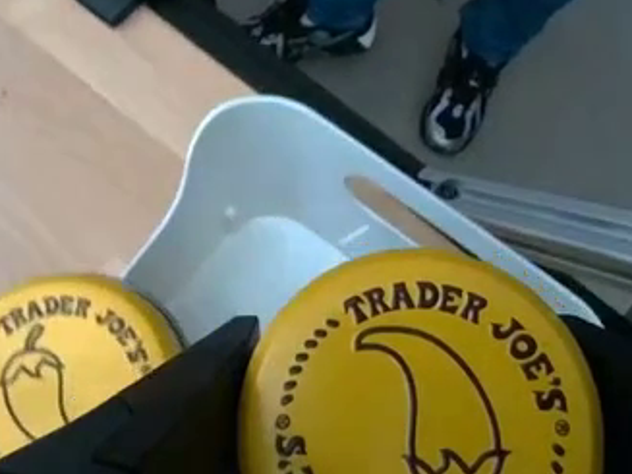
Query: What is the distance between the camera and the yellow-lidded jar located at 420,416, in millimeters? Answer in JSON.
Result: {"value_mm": 79}
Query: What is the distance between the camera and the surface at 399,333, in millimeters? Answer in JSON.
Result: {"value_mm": 83}
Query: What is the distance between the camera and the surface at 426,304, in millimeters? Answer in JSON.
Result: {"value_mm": 83}
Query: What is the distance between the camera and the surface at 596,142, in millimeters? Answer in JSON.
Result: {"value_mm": 1061}
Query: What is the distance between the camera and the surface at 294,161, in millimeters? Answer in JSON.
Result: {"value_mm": 195}
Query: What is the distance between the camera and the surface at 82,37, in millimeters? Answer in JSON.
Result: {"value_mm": 251}
